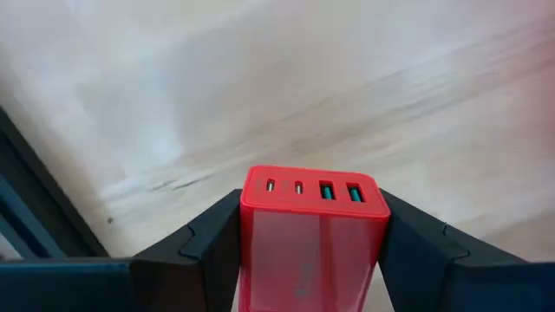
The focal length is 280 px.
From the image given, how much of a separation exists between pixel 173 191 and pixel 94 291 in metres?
0.115

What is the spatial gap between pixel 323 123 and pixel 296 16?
0.050m

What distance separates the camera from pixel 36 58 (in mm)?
126

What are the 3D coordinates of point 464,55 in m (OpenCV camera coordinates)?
(0.089, -0.050, 0.134)

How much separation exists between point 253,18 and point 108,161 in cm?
9.9

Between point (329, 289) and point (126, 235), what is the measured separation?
116 millimetres

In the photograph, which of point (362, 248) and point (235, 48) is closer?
point (362, 248)

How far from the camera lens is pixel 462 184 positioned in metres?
0.151

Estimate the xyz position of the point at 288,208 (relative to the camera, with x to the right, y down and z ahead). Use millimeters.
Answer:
(3, 14, 81)

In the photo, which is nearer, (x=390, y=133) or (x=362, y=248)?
(x=362, y=248)

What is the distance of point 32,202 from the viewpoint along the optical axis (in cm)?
13.7

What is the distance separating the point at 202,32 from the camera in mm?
127

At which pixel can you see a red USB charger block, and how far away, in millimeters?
(313, 236), 84 millimeters

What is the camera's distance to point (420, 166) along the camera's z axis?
148mm

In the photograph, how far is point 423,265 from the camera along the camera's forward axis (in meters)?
0.069

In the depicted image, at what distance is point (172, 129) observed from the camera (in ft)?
0.452

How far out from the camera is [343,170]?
14.7 centimetres
